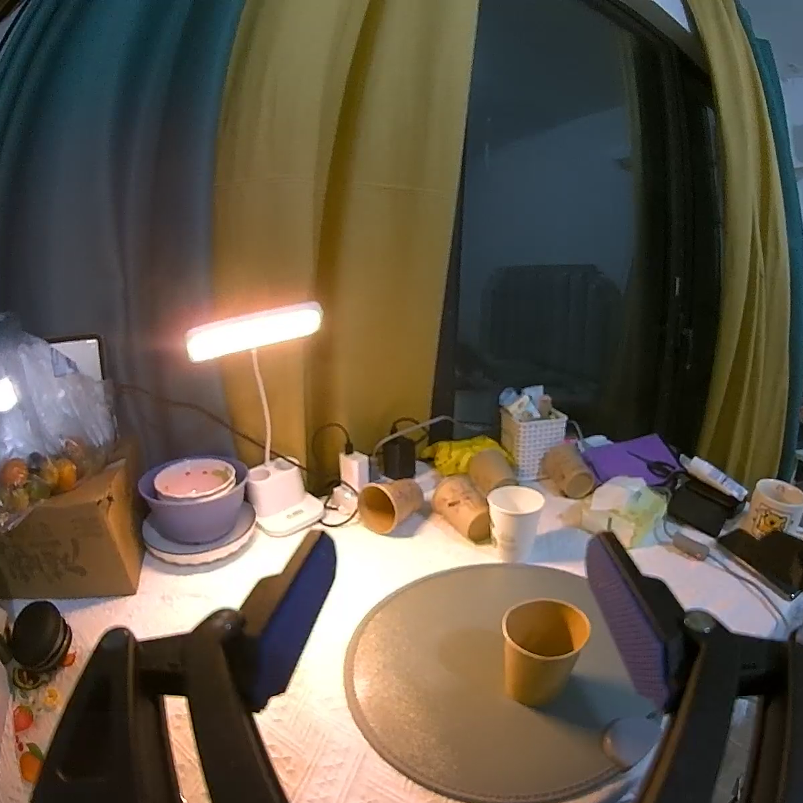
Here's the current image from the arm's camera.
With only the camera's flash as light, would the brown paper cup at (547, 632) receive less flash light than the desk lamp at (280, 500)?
no
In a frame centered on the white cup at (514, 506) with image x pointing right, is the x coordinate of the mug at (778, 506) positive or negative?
positive
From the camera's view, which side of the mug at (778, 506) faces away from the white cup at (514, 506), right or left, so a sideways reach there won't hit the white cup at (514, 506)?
right
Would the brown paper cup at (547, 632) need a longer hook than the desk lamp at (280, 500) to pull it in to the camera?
no
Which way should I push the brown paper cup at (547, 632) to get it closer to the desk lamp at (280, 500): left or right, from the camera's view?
left
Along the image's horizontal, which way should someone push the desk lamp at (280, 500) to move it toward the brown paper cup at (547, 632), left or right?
right
